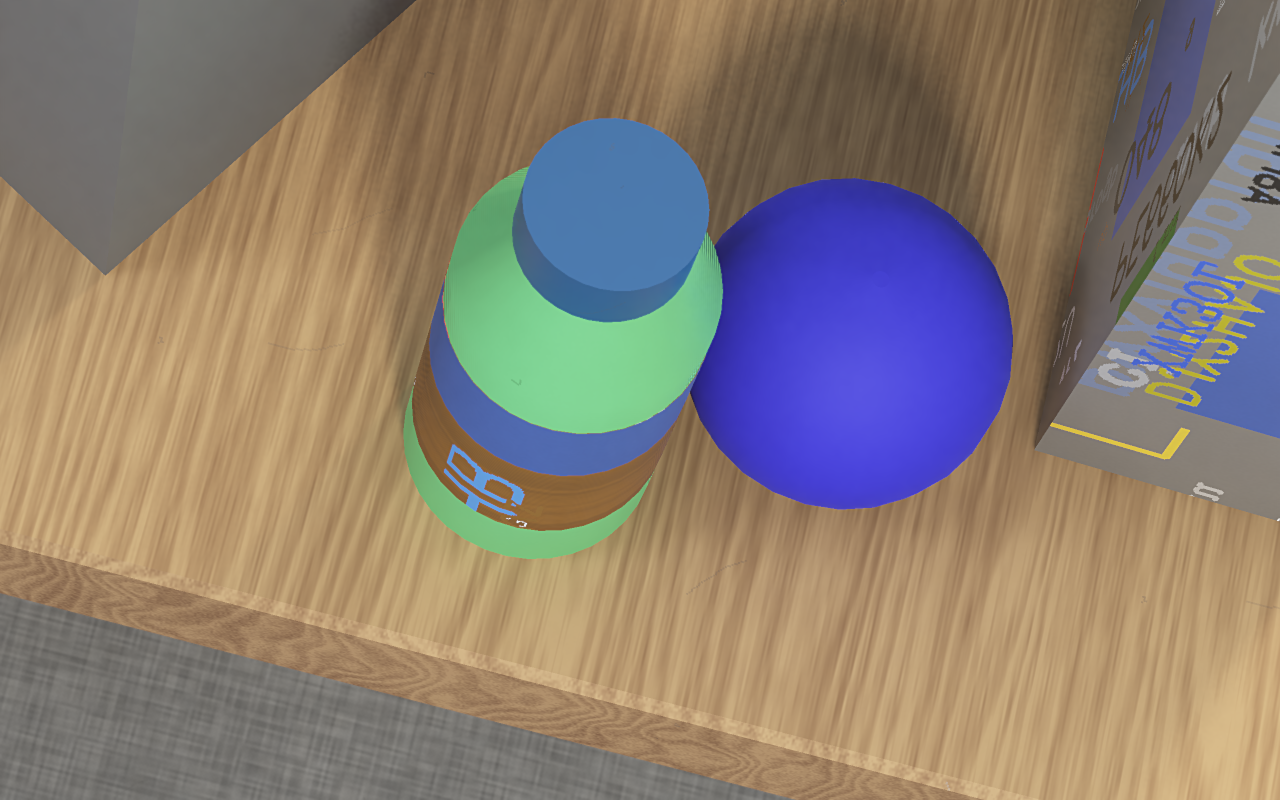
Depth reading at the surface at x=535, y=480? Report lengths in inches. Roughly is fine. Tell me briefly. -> That's 31 inches.
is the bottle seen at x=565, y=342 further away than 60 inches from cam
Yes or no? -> no
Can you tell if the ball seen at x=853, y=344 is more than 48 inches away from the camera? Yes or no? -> no
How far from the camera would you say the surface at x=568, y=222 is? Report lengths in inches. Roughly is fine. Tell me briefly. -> Looks like 29 inches.
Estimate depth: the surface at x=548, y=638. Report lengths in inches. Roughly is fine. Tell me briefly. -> 32 inches from the camera.
